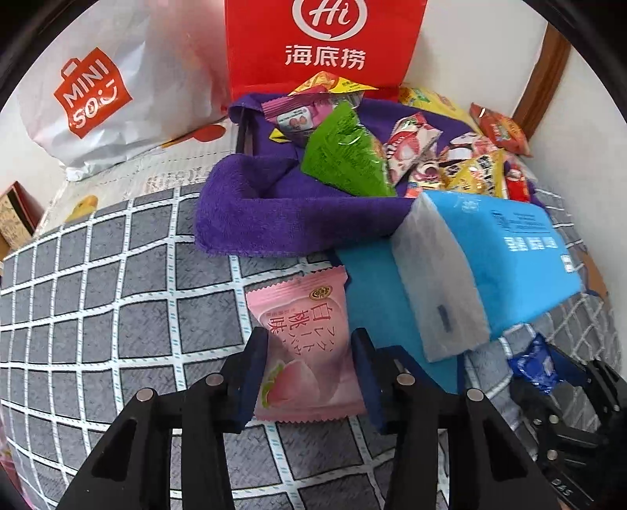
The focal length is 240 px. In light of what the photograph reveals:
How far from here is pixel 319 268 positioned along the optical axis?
0.146 meters

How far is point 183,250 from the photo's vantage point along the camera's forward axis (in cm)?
14.3

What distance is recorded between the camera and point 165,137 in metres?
0.218

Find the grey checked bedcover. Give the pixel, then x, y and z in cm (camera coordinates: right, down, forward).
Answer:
(118, 298), at (-12.5, 1.7, 12.1)

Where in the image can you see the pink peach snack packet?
[304,349]

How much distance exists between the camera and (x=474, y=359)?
0.124 metres

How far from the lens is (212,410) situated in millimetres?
62

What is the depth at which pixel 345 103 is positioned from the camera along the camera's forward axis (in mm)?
133

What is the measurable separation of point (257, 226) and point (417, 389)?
108 millimetres

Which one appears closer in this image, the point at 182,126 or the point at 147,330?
the point at 147,330

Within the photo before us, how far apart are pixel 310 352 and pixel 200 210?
103 millimetres

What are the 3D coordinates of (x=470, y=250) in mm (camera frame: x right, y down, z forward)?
(75, -10, 94)

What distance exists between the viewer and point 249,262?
5.71 inches

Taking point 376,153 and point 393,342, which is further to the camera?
point 376,153

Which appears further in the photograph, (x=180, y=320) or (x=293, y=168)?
(x=293, y=168)

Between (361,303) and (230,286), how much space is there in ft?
0.256

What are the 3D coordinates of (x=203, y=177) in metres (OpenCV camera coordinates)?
(-0.094, -0.084, 0.189)

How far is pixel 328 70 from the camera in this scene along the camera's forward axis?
0.699ft

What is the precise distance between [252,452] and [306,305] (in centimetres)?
8.1
